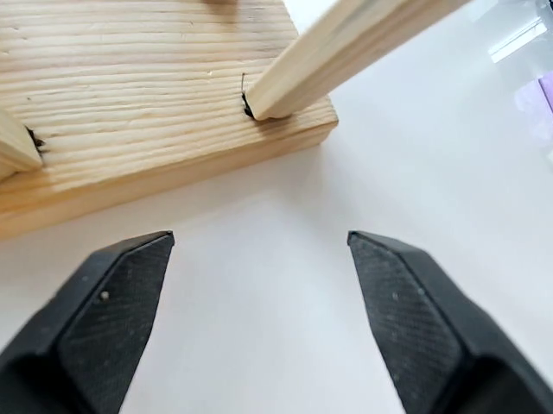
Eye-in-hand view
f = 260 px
Of the spot at pixel (17, 216) and the spot at pixel (226, 68), the one in front from the camera's view is the spot at pixel (17, 216).
Relative to the camera, the spot at pixel (301, 129) sits at a depth of 0.151 meters.
The distance between the lens and the spot at pixel (224, 73) is 0.138 meters.
The camera's distance to the spot at pixel (314, 47) comes out to 0.100 meters.
The actual distance between the spot at pixel (314, 47) and the spot at pixel (266, 145) is close to 0.054 meters.
Weighing the spot at pixel (266, 145) against the spot at pixel (149, 178) for camera distance, the nearer is the spot at pixel (149, 178).
The distance of the spot at pixel (301, 129) from the spot at pixel (149, 178) is about 0.087 meters.
A straight line from the spot at pixel (224, 73) to the spot at pixel (226, 68) would be 0.004 meters long.
